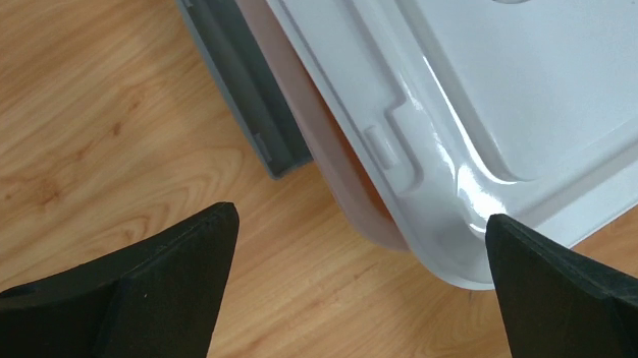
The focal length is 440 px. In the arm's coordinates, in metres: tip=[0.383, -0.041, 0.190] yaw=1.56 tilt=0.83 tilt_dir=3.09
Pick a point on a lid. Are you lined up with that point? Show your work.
Lid: at (535, 92)
Where the gripper would land if lowered straight down: (352, 177)
Gap right in the picture ≈ 0.067 m
Gap up in the picture ≈ 0.046 m
Picture right, in the arm's axes = (cos(yaw), sin(yaw)) = (cos(1.56), sin(1.56)) = (0.011, 1.000)
Picture up, in the arm's axes = (-sin(yaw), cos(yaw)) = (-1.000, 0.011)
Move = gap right · picture right + gap up · picture up = 0.067 · (0.011, 1.000) + 0.046 · (-1.000, 0.011) = (-0.045, 0.068) m
Target = tip + move = (0.383, -0.041) + (-0.045, 0.068) = (0.338, 0.027) m
Length of the move = √((-0.045)² + 0.068²) = 0.082 m
Lined up (within 0.02 m)? 0.082 ≥ 0.02, so no
